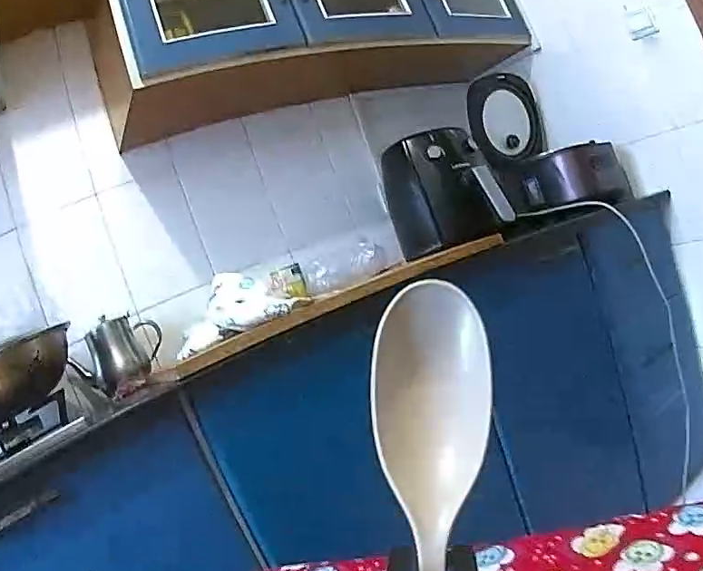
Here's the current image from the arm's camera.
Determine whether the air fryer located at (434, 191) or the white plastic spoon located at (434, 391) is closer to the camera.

the white plastic spoon

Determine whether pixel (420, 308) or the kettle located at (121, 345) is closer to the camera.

pixel (420, 308)

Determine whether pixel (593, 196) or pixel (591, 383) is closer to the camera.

pixel (591, 383)

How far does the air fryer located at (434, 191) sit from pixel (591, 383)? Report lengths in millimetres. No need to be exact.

around 531 millimeters

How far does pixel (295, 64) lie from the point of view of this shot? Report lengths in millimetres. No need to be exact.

around 1163 millimeters

